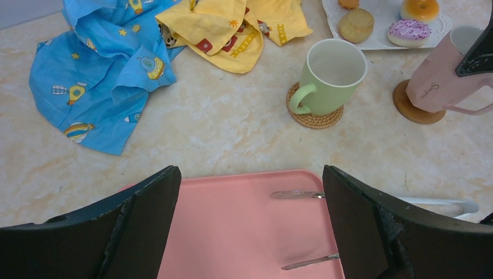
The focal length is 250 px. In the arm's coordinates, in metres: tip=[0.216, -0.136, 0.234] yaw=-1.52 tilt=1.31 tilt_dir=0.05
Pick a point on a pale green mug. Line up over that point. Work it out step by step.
Pale green mug: pixel (336, 67)
Where the gripper would land: (249, 222)
Gap right in the image ≈ 0.132 m
Gap up in the image ≈ 0.215 m
Image right, in the arm's axes = (cos(yaw), sin(yaw)) = (cos(-1.52), sin(-1.52)) = (0.051, -0.999)
Image up, in the arm's axes = (-sin(yaw), cos(yaw)) = (0.999, 0.051)
Move = gap right × image right + gap up × image up = 0.132 × (0.051, -0.999) + 0.215 × (0.999, 0.051) = (0.222, -0.121) m
Target = tip + move = (0.216, -0.136) + (0.222, -0.121) = (0.438, -0.257) m
Distance to move = √(0.222² + (-0.121)²) = 0.253 m
Lined up to begin with (within 0.02 m)? 0.253 ≥ 0.02, so no
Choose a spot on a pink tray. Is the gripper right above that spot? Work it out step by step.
Pink tray: pixel (242, 232)
Where the gripper would land: (249, 222)
Gap right in the image ≈ -0.009 m
Gap up in the image ≈ -0.015 m
Image right, in the arm's axes = (cos(yaw), sin(yaw)) = (cos(-1.52), sin(-1.52)) = (0.051, -0.999)
Image up, in the arm's axes = (-sin(yaw), cos(yaw)) = (0.999, 0.051)
Move = gap right × image right + gap up × image up = -0.009 × (0.051, -0.999) + (-0.015) × (0.999, 0.051) = (-0.015, 0.008) m
Target = tip + move = (0.216, -0.136) + (-0.015, 0.008) = (0.201, -0.128) m
Distance to move = √((-0.015)² + 0.008²) = 0.017 m
Lined up (within 0.02 m)? 0.017 < 0.02, so yes
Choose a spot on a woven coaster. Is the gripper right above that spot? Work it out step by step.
Woven coaster: pixel (312, 121)
Where the gripper would land: (249, 222)
Gap right in the image ≈ 0.104 m
Gap up in the image ≈ 0.157 m
Image right, in the arm's axes = (cos(yaw), sin(yaw)) = (cos(-1.52), sin(-1.52)) = (0.051, -0.999)
Image up, in the arm's axes = (-sin(yaw), cos(yaw)) = (0.999, 0.051)
Move = gap right × image right + gap up × image up = 0.104 × (0.051, -0.999) + 0.157 × (0.999, 0.051) = (0.162, -0.096) m
Target = tip + move = (0.216, -0.136) + (0.162, -0.096) = (0.378, -0.232) m
Distance to move = √(0.162² + (-0.096)²) = 0.188 m
Lined up (within 0.02 m)? 0.188 ≥ 0.02, so no
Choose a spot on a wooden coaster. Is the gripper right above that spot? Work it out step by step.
Wooden coaster: pixel (420, 116)
Where the gripper would land: (249, 222)
Gap right in the image ≈ 0.287 m
Gap up in the image ≈ 0.168 m
Image right, in the arm's axes = (cos(yaw), sin(yaw)) = (cos(-1.52), sin(-1.52)) = (0.051, -0.999)
Image up, in the arm's axes = (-sin(yaw), cos(yaw)) = (0.999, 0.051)
Move = gap right × image right + gap up × image up = 0.287 × (0.051, -0.999) + 0.168 × (0.999, 0.051) = (0.182, -0.278) m
Target = tip + move = (0.216, -0.136) + (0.182, -0.278) = (0.398, -0.414) m
Distance to move = √(0.182² + (-0.278)²) = 0.332 m
Lined up (within 0.02 m)? 0.332 ≥ 0.02, so no
